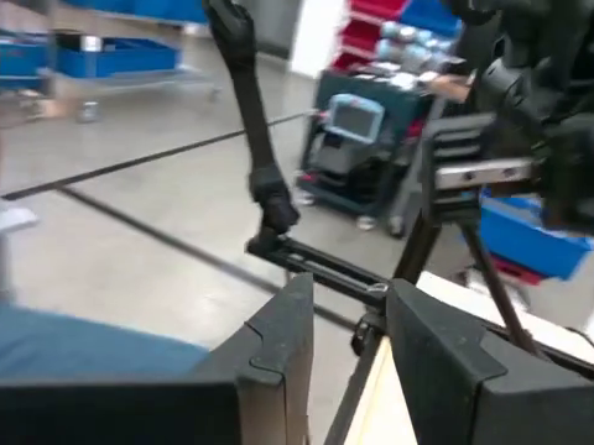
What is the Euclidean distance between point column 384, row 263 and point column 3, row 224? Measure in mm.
about 1859 millimetres
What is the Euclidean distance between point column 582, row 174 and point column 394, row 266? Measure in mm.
about 2115 millimetres
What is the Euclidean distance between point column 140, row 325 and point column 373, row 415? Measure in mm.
about 1239 millimetres
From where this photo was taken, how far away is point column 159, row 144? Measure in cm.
about 308.3 centimetres
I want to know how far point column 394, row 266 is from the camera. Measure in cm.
about 223.0 centimetres
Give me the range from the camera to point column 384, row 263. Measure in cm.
about 223.4 centimetres
